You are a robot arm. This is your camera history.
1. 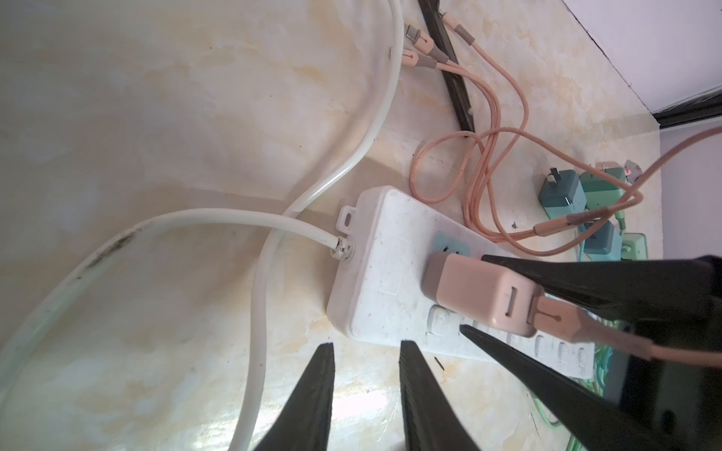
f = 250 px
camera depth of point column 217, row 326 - 119 mm
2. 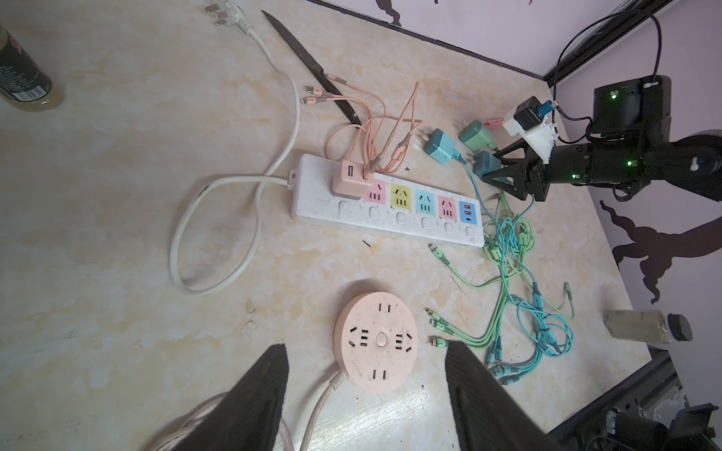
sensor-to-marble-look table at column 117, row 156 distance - 260 mm
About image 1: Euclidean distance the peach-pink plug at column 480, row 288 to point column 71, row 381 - 167 mm
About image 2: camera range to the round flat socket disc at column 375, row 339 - 291 mm
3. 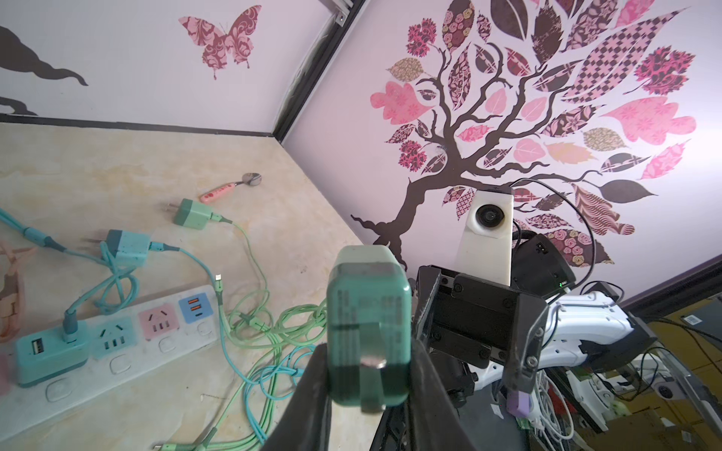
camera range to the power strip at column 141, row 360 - 280 mm
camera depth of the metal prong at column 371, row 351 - 76 mm
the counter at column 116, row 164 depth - 433 mm
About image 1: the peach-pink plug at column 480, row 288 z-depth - 116 mm
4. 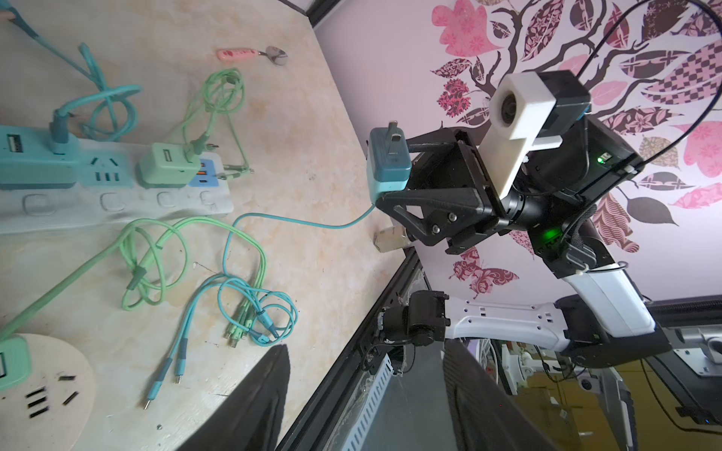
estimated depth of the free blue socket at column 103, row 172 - 232 mm
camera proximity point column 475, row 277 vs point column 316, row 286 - point column 316, row 286
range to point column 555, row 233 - 270 mm
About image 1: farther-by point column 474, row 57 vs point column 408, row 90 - 42 mm
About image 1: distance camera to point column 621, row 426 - 92 mm
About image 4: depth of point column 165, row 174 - 245 mm
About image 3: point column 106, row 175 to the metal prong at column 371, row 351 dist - 547 mm
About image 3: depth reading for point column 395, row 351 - 78 mm
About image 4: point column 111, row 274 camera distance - 239 mm
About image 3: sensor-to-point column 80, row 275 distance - 314 mm
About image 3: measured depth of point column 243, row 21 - 577 mm
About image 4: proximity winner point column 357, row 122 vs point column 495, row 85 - point column 495, row 85
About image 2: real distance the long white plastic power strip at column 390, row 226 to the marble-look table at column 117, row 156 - 310 mm
